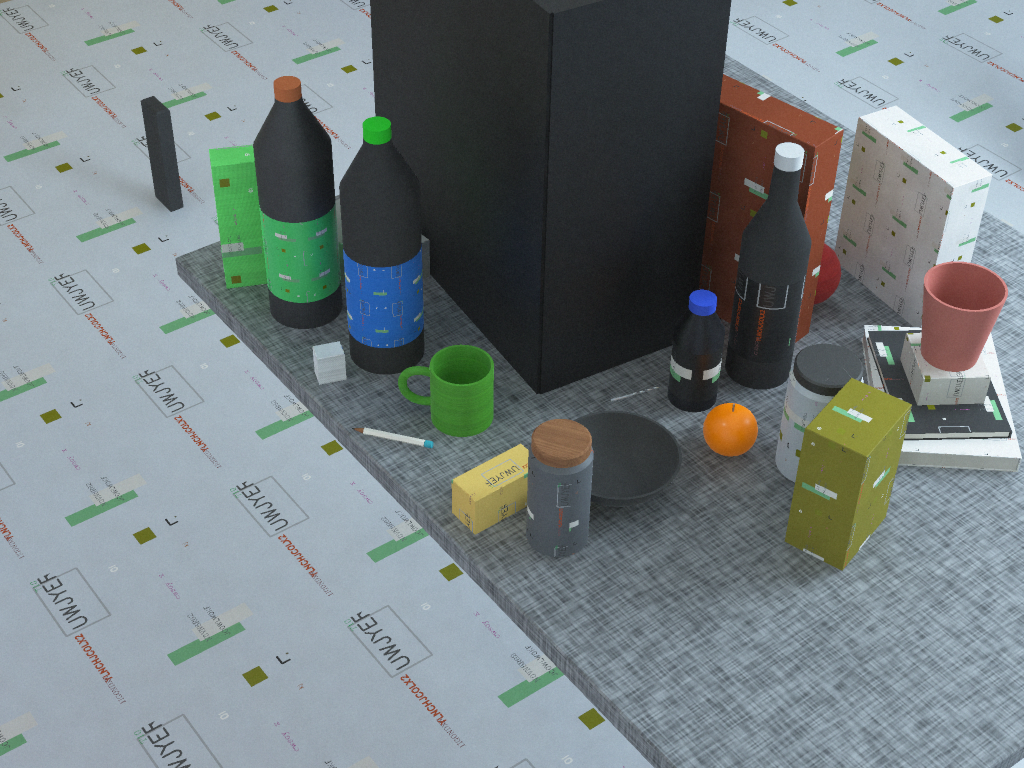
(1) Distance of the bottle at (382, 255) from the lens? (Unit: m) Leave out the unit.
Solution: 1.78
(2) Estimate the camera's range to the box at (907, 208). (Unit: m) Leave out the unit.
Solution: 1.91
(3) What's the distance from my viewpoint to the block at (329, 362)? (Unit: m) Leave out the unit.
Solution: 1.85
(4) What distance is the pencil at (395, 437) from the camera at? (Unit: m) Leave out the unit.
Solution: 1.80
